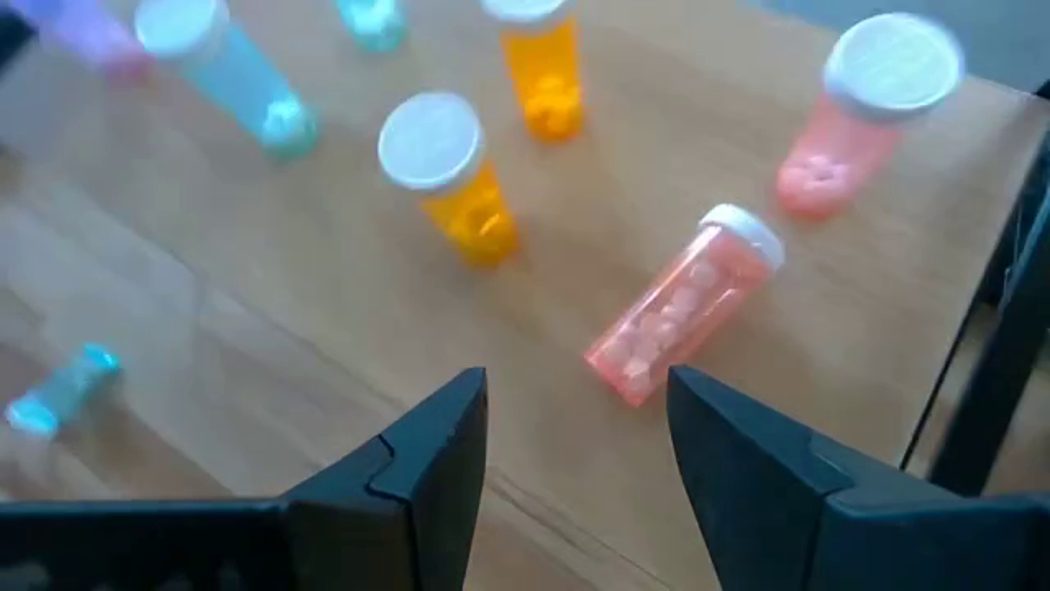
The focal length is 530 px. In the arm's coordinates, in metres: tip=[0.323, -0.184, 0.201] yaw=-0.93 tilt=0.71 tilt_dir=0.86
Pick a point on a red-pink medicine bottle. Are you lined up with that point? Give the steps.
Red-pink medicine bottle: at (668, 319)
Going straight down, the gripper lands at: (606, 418)
Error right in the picture ≈ 0.020 m
Error up in the picture ≈ 0.029 m
Picture right, in the arm's axes = (cos(yaw), sin(yaw)) = (cos(-0.93), sin(-0.93)) = (0.598, -0.802)
Picture up, in the arm's axes = (-sin(yaw), cos(yaw)) = (0.802, 0.598)
Move = error right * picture right + error up * picture up = 0.020 * (0.598, -0.802) + 0.029 * (0.802, 0.598) = (0.035, 0.001) m
New position = tip + move = (0.323, -0.184) + (0.035, 0.001) = (0.358, -0.183) m
Distance to move = sqrt(0.035^2 + 0.001^2) = 0.035 m
Lined up (within 0.02 m)? 0.035 >= 0.02, so no
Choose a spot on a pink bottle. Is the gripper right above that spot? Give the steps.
Pink bottle: at (894, 71)
Going straight down, the gripper lands at: (606, 418)
Error right in the picture ≈ 0.071 m
Error up in the picture ≈ 0.069 m
Picture right, in the arm's axes = (cos(yaw), sin(yaw)) = (cos(-0.93), sin(-0.93)) = (0.598, -0.802)
Picture up, in the arm's axes = (-sin(yaw), cos(yaw)) = (0.802, 0.598)
Move = error right * picture right + error up * picture up = 0.071 * (0.598, -0.802) + 0.069 * (0.802, 0.598) = (0.098, -0.016) m
New position = tip + move = (0.323, -0.184) + (0.098, -0.016) = (0.421, -0.200) m
Distance to move = sqrt(0.098^2 + (-0.016)^2) = 0.099 m
Lined up (within 0.02 m)? 0.099 >= 0.02, so no
